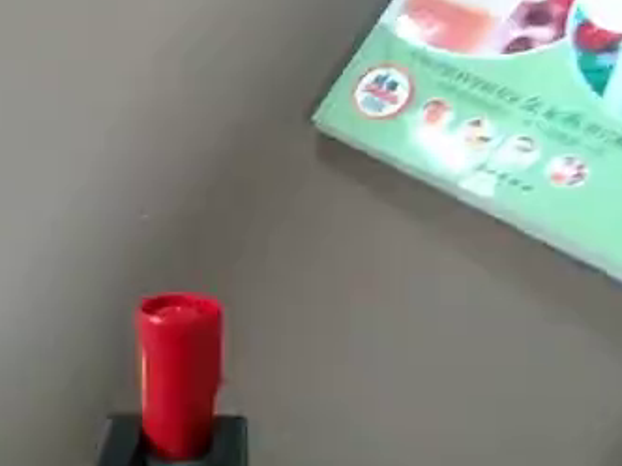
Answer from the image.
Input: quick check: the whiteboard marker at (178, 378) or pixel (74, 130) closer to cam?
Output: whiteboard marker at (178, 378)
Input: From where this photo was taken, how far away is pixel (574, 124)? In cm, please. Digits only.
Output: 33.0
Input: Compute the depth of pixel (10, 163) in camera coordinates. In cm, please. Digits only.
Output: 42.3
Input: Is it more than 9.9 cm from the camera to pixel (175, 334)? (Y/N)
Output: Y
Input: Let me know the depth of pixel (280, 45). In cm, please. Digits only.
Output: 40.0
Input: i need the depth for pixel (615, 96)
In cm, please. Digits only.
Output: 33.0
